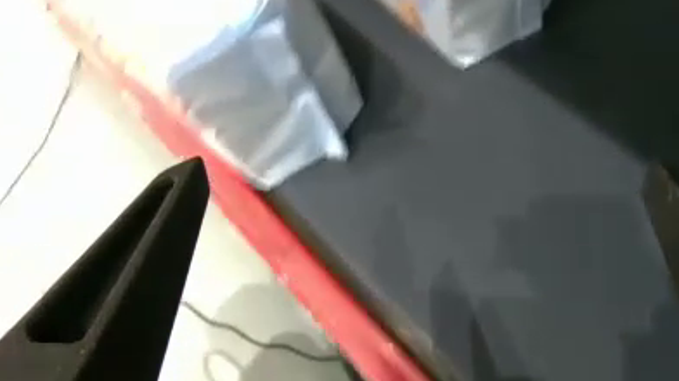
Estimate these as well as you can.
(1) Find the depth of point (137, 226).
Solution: 11.1 centimeters
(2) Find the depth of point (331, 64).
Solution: 27.4 centimeters
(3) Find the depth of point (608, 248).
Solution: 25.3 centimeters
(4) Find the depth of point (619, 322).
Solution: 24.0 centimeters
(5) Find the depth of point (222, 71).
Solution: 23.4 centimeters
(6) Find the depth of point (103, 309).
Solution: 8.9 centimeters
